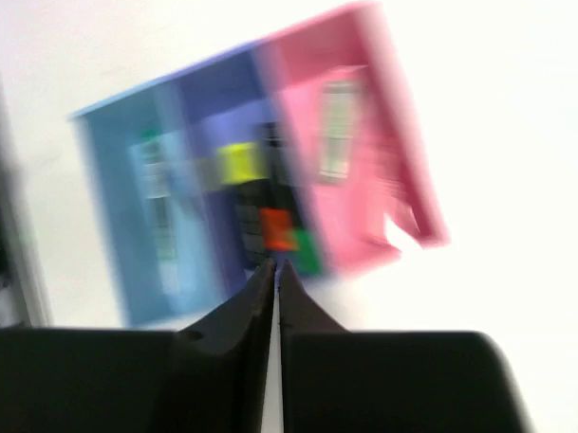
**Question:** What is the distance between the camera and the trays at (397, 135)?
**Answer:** ~28.5 cm.

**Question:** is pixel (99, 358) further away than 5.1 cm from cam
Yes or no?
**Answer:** No.

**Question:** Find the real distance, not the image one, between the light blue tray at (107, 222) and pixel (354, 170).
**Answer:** ~19.3 cm.

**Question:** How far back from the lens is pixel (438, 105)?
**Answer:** ~29.8 cm.

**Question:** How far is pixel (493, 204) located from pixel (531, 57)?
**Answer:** ~11.8 cm.

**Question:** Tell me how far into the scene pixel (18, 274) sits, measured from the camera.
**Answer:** ~35.7 cm.

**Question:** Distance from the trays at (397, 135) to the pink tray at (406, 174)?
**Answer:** ~3.1 cm.

